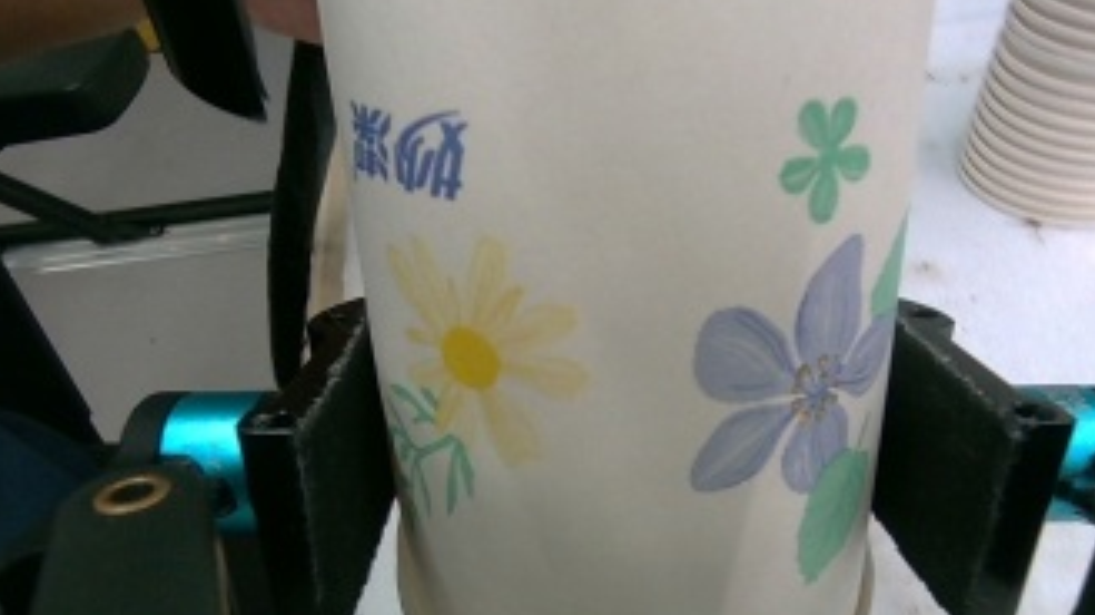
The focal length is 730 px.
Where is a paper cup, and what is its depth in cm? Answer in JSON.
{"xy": [629, 145], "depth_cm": 6.1}
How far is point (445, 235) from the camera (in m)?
0.069
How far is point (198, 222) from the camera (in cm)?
143.7
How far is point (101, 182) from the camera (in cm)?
157.0
